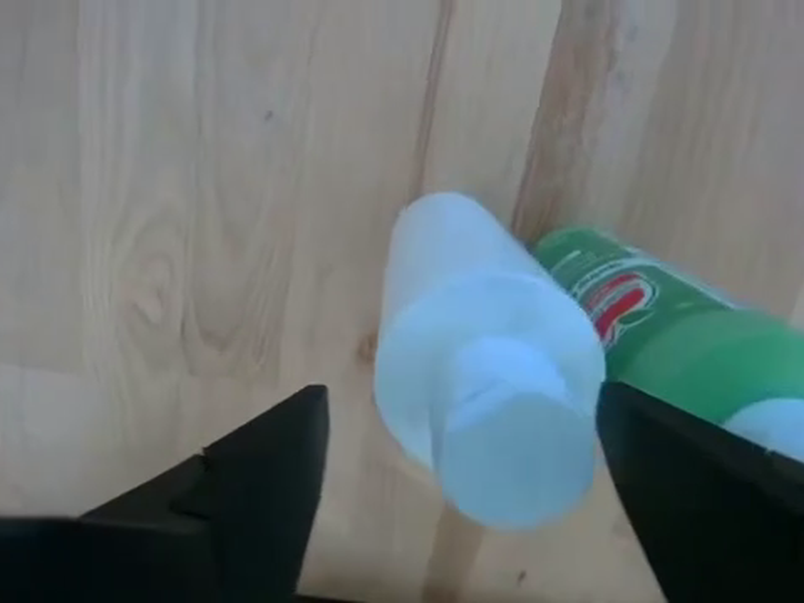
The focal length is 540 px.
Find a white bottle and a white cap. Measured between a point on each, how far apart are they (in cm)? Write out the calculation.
White bottle: pixel (489, 357), depth ≈ 10.6 cm
White cap: pixel (511, 426), depth ≈ 9.6 cm
Offset across the image ≈ 1.1 cm
Depth offset = 10.6 - 9.6 = 1.0 cm
Distance = sqrt(offset across the image^2 + depth offset^2) = sqrt(1.1^2 + 1.0^2) = 1.5 cm
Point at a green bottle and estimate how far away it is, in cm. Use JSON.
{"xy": [704, 352], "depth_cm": 11.6}
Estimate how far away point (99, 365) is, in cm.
26.4
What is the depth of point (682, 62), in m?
0.22
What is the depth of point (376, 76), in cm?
22.3
